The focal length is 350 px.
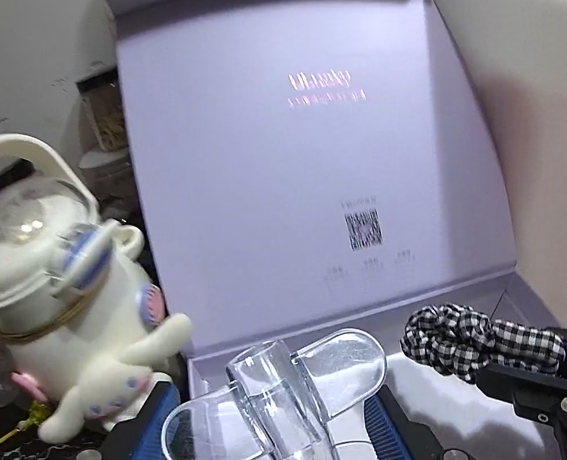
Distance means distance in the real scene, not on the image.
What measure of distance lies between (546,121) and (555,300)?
0.123 meters

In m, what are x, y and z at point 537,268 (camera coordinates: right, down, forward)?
(0.176, 0.017, 0.196)

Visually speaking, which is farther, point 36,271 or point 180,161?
point 180,161

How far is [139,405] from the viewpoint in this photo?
0.485 ft

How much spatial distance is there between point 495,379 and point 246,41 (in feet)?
0.715

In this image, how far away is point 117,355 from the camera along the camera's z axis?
0.140 metres

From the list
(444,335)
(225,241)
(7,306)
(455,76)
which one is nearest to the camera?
(7,306)

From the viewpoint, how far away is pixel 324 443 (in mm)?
89

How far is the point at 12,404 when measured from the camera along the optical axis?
0.695 ft

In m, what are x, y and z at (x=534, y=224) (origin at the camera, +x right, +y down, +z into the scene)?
(0.167, -0.013, 0.191)

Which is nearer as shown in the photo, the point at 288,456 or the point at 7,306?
the point at 288,456

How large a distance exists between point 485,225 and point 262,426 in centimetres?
18.4

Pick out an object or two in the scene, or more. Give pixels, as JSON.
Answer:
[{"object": "clear plastic stand", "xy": [282, 418]}]

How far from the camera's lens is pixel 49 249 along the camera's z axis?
0.121 m

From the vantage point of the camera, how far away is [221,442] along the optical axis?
0.088 m

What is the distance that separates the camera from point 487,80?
0.627 feet

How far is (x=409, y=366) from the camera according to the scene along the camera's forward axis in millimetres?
211

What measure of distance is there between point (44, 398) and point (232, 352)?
105mm
